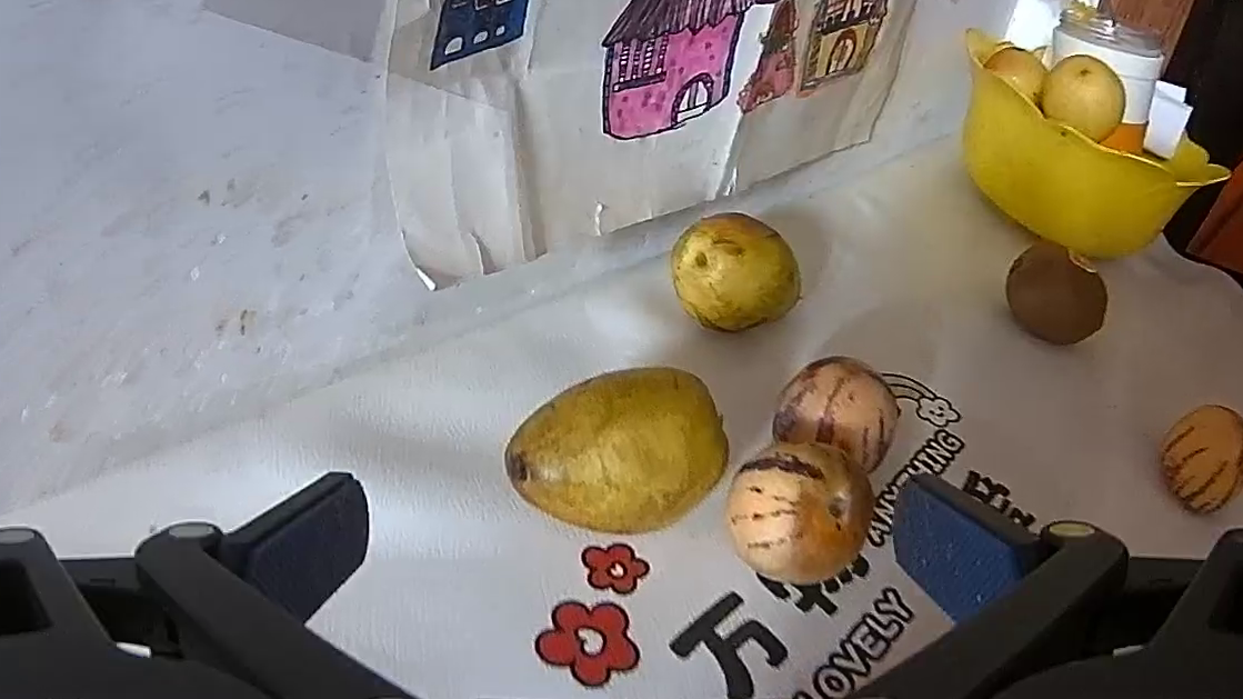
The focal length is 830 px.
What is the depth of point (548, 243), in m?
0.315
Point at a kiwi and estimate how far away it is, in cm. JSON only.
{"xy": [1056, 291], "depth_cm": 41.3}
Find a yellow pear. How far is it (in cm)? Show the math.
Position in the image: (618, 450)
Edges: (516, 490), (722, 421)
Span in the image = √((722 - 516)² + (490 - 421)²) = 217 px
Real span ≈ 6.9 cm
Distance from the camera = focal length × real span / span in the image = 830 × 6.9 / 217 = 26.4 cm
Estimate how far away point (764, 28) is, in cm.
35.7
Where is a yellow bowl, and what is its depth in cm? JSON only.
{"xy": [1034, 178], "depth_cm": 49.8}
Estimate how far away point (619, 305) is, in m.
0.369
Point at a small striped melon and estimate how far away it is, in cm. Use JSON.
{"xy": [1206, 460], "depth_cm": 32.2}
